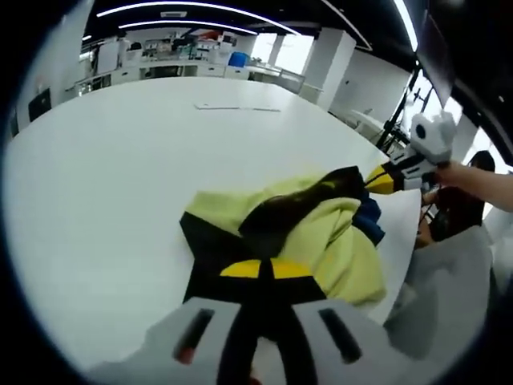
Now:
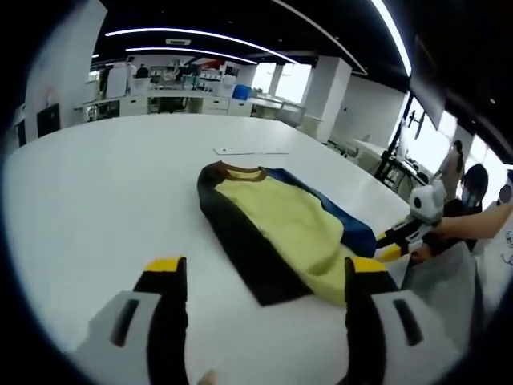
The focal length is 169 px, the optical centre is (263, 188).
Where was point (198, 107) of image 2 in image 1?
[192, 74]
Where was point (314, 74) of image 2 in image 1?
[316, 46]
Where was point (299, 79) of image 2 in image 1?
[300, 51]
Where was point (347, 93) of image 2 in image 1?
[350, 66]
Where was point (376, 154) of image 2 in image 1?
[377, 128]
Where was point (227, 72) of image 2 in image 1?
[224, 40]
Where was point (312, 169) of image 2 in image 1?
[305, 127]
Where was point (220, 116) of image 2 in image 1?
[211, 78]
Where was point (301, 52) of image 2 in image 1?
[304, 23]
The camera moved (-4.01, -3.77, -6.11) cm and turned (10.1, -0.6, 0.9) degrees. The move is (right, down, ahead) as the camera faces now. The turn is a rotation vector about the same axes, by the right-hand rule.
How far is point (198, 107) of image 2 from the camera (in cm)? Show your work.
In image 1: (192, 74)
Lens distortion: too large to triangulate
Depth by eye ≈ 218.2 cm
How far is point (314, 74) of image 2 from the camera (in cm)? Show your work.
In image 1: (316, 46)
Lens distortion: too large to triangulate
Depth by eye ≈ 387.0 cm
